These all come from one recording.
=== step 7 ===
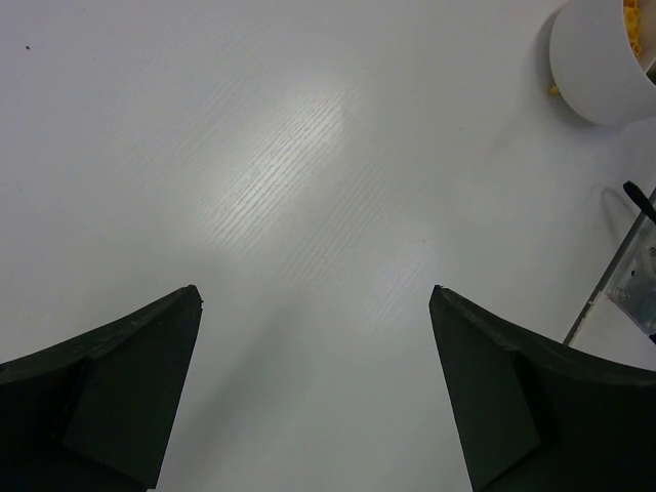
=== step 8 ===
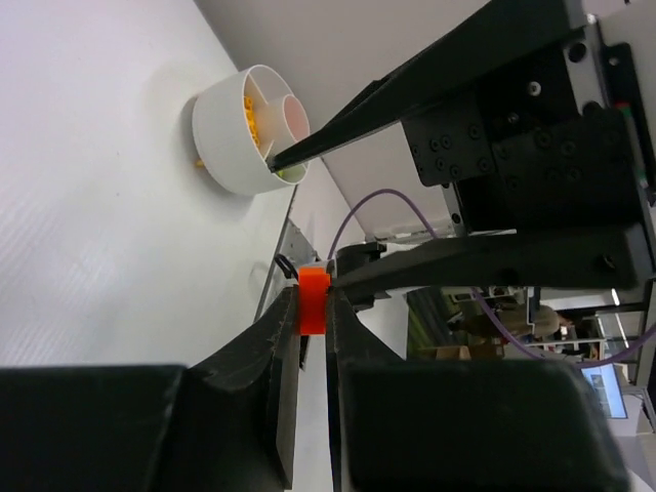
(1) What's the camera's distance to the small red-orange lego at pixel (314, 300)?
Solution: about 14.6 centimetres
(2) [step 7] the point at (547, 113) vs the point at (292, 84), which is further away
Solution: the point at (547, 113)
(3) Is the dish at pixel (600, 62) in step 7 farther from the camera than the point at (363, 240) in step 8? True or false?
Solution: false
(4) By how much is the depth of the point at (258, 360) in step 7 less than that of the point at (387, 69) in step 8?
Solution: 31.9 centimetres
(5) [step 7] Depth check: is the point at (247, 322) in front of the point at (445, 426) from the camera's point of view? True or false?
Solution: true
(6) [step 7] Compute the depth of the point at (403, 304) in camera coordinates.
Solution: about 37.3 centimetres
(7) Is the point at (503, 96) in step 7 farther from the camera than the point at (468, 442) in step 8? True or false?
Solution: true
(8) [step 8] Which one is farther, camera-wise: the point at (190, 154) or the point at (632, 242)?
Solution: the point at (190, 154)
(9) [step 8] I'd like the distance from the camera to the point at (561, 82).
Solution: about 15.1 centimetres
